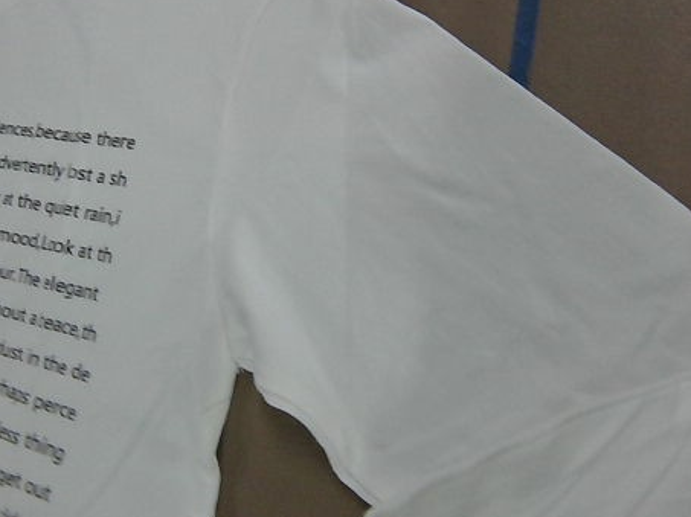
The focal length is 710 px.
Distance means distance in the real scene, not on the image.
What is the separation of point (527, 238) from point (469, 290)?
3.5cm

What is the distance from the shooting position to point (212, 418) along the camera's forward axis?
14.44 inches

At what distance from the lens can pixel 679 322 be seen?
30.1 centimetres

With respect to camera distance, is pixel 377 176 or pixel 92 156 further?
pixel 92 156

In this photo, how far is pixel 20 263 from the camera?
1.401 ft

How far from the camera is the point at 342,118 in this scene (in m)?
0.367

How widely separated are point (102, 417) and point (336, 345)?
5.67 inches

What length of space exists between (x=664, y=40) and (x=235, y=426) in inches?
10.73

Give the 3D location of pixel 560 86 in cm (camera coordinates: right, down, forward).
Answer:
(9.9, -8.0, 33.1)

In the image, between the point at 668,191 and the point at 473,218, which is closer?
the point at 668,191

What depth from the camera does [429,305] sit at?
33.8cm

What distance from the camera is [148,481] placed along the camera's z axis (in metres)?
0.373

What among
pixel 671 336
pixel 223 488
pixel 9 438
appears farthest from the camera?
pixel 9 438

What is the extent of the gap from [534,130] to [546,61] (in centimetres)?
3.3

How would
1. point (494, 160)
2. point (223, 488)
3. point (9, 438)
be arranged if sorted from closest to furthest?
point (494, 160)
point (223, 488)
point (9, 438)

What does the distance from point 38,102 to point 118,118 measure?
0.226ft

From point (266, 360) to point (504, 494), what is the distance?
128 mm

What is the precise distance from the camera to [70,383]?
1.314 ft

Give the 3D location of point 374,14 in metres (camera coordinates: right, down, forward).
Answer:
(0.015, -0.128, 0.368)

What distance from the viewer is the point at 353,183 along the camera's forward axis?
359mm

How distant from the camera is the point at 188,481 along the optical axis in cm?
36.3

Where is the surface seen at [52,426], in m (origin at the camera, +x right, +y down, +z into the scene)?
(-0.169, 0.097, 0.401)
